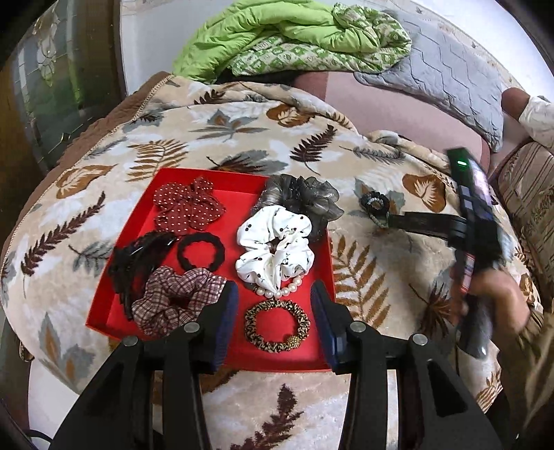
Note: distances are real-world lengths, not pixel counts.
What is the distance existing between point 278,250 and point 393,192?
0.942 ft

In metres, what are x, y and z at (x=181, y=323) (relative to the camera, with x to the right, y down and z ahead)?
(-0.078, 0.076, 0.152)

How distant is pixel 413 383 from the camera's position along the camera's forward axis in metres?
0.042

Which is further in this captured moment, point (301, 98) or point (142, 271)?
point (301, 98)

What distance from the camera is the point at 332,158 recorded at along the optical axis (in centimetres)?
39.9

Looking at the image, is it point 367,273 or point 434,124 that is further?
point 434,124

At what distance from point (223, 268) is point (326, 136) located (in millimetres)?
394

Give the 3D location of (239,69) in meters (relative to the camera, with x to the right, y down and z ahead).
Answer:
(-0.106, -0.484, 0.494)

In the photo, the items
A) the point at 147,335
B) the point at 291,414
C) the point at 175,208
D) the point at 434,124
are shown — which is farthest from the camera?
the point at 434,124

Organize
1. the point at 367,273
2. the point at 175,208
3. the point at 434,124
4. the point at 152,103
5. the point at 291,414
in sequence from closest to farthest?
the point at 291,414 < the point at 175,208 < the point at 367,273 < the point at 152,103 < the point at 434,124

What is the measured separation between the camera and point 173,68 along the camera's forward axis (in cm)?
58.0

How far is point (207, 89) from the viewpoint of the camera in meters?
0.446

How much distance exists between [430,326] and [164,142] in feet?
1.830

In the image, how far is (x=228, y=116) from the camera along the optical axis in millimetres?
465

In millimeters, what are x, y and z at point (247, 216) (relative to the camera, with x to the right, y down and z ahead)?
(-37, -19, 274)

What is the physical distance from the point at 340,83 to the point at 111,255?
64.3 cm

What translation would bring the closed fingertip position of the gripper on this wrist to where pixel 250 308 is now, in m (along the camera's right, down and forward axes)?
(-0.024, 0.041, 0.068)

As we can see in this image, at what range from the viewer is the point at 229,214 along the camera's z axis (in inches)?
10.73

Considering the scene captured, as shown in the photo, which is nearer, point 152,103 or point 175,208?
point 175,208

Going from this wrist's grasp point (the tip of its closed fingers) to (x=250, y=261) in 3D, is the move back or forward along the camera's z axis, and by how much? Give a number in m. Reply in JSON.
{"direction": "forward", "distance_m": 0.060}

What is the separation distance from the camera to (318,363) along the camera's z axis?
0.565ft

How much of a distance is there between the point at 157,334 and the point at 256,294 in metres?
0.106

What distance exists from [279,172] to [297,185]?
104mm

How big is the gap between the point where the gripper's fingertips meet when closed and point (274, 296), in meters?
0.083

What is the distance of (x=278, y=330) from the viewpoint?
0.188m

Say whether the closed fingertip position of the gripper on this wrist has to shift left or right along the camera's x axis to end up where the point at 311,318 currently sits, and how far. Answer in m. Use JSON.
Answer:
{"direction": "right", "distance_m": 0.036}

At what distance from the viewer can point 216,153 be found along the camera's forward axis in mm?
360
